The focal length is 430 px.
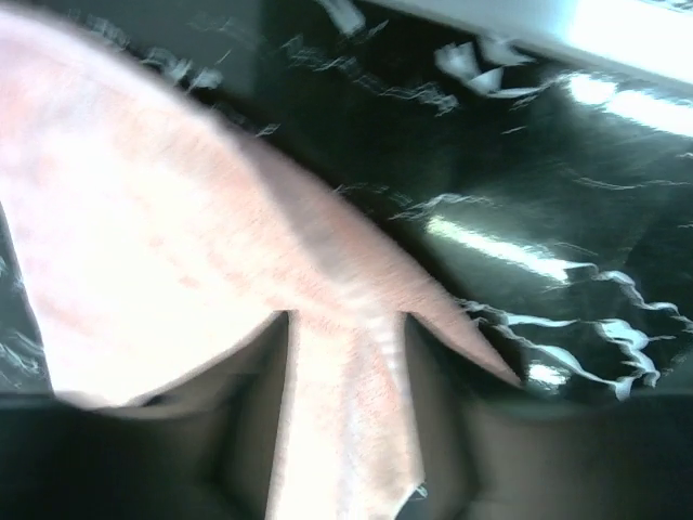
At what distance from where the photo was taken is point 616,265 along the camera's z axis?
16.9cm

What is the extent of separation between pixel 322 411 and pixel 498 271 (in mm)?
159

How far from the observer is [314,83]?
17.0 cm

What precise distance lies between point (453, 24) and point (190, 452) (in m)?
0.148

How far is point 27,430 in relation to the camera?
33mm

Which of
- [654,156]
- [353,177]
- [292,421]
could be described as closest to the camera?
[654,156]

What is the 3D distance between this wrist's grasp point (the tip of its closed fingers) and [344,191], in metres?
0.068

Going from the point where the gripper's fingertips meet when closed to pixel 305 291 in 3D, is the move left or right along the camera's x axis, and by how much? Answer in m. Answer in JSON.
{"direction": "left", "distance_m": 0.022}

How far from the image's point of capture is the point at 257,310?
0.250m

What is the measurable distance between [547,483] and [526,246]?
141 mm

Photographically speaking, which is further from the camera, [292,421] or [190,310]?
[292,421]

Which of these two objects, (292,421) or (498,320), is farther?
(292,421)

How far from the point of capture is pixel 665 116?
13.7 cm

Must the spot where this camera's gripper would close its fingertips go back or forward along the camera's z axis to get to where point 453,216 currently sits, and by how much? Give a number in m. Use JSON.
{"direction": "forward", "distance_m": 0.031}

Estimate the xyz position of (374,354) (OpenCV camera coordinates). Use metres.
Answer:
(0.013, 0.050, 0.238)

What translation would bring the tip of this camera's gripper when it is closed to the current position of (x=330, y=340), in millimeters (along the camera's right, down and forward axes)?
(-10, 24, 94)

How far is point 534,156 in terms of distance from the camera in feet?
0.515

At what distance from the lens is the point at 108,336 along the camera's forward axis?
323 millimetres

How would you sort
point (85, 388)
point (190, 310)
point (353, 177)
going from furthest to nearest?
point (85, 388) → point (190, 310) → point (353, 177)

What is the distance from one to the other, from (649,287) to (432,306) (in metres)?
0.088

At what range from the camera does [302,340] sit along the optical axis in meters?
0.252

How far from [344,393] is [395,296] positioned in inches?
3.78

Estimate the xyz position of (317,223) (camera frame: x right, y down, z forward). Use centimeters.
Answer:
(-1.5, -1.8, 18.8)

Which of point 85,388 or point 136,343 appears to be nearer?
point 136,343

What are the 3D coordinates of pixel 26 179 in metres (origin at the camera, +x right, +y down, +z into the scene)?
(-0.198, -0.052, 0.256)

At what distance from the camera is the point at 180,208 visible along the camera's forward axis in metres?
0.226

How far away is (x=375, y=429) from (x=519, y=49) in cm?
22.8
